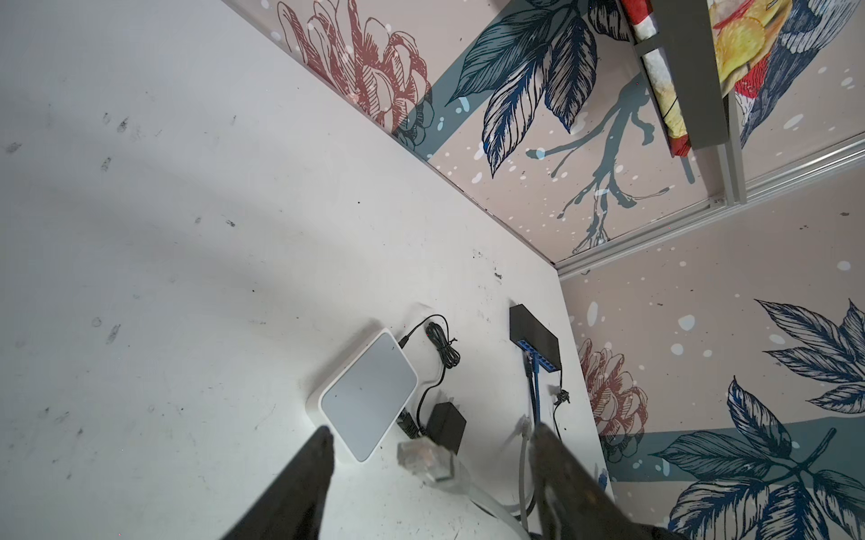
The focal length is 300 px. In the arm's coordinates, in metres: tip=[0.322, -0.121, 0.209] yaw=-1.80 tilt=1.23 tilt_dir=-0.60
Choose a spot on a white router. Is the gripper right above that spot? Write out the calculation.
White router: pixel (358, 402)
Going straight down, the gripper lands at: (220, 467)
Offset right in the image: about 0.089 m
Offset up in the image: about 0.047 m
Image right, in the arm's axes = (cos(yaw), sin(yaw)) = (cos(-1.80), sin(-1.80)) = (-0.227, -0.974)
Image up, in the arm's axes = (-sin(yaw), cos(yaw)) = (0.974, -0.227)
Move = offset right * image right + offset up * image up = 0.089 * (-0.227, -0.974) + 0.047 * (0.974, -0.227) = (0.026, -0.097) m
Target = tip + move = (0.322, -0.121) + (0.026, -0.097) = (0.348, -0.218) m
Distance to move = sqrt(0.026^2 + (-0.097)^2) = 0.100 m
Lined up (within 0.02 m)? 0.100 >= 0.02, so no
